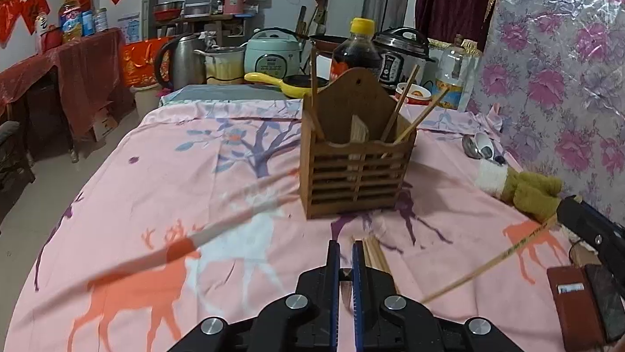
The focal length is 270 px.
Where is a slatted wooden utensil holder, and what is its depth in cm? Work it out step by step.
Pixel: (343, 176)
Endpoints: (357, 68), (357, 210)
Span in the image = 210 - 68 = 142 px
True span ≈ 20.2 cm
Distance = focal length · true span / span in the image = 270 · 20.2 / 142 = 38.4 cm
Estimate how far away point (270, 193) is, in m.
0.403
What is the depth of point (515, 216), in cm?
43.1
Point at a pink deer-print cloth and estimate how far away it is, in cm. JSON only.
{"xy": [188, 227], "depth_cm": 31.8}
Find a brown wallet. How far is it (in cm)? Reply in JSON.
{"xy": [566, 285], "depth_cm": 29.2}
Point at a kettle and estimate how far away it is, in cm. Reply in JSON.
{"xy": [185, 70], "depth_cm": 83.6}
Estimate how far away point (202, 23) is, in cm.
167.5
